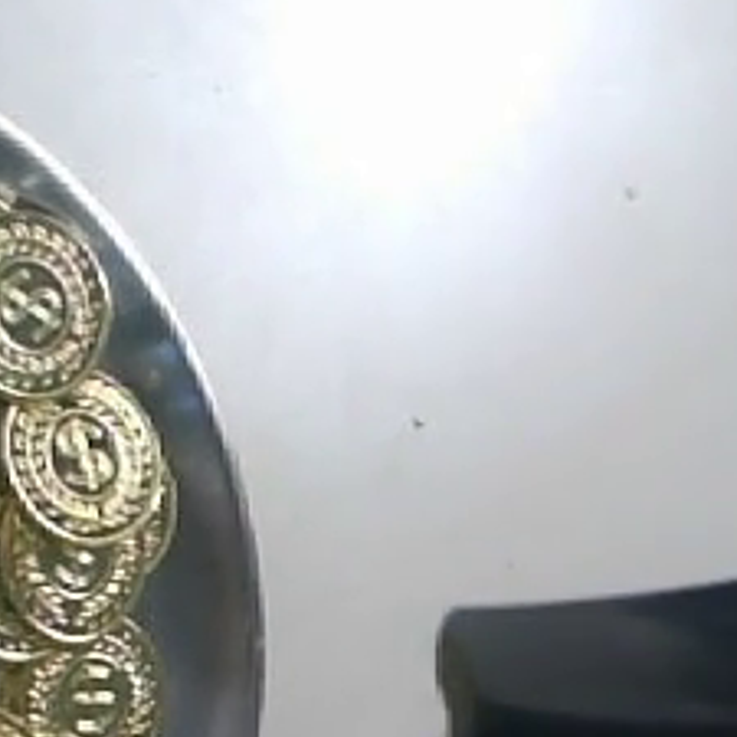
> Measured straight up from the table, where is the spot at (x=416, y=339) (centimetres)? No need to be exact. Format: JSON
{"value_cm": 0}
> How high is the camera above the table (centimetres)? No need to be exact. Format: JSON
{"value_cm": 24}
